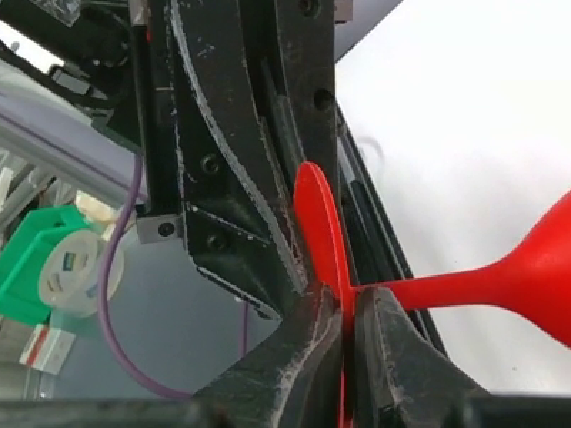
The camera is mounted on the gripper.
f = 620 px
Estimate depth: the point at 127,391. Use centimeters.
I'd say 69.6 centimeters.
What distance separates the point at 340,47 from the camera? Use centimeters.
It's 76.4 centimeters away.
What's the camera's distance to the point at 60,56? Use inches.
10.9 inches or so.
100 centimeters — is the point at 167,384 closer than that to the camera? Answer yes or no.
Yes.
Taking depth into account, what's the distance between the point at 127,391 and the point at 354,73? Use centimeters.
~43.1 centimeters
